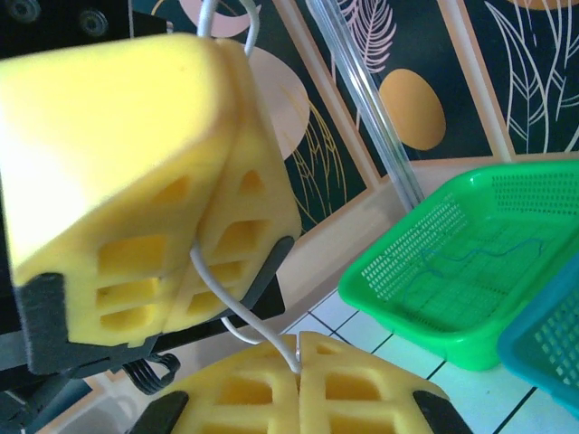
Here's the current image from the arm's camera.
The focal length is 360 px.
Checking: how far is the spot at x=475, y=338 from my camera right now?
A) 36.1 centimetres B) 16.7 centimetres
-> A
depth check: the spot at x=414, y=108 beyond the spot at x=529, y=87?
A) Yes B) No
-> A
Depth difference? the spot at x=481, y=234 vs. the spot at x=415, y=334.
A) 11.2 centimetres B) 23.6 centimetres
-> B
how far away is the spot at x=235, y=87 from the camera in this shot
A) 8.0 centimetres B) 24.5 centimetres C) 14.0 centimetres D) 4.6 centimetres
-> D
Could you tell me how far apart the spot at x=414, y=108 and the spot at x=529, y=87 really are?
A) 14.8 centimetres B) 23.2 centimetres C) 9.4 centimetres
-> B
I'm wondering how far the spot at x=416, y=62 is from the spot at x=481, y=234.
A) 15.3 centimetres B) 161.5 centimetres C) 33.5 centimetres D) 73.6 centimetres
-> C
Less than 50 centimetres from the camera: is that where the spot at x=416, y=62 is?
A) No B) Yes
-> A
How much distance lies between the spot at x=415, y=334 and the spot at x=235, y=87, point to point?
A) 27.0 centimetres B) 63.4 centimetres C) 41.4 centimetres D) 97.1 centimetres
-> C
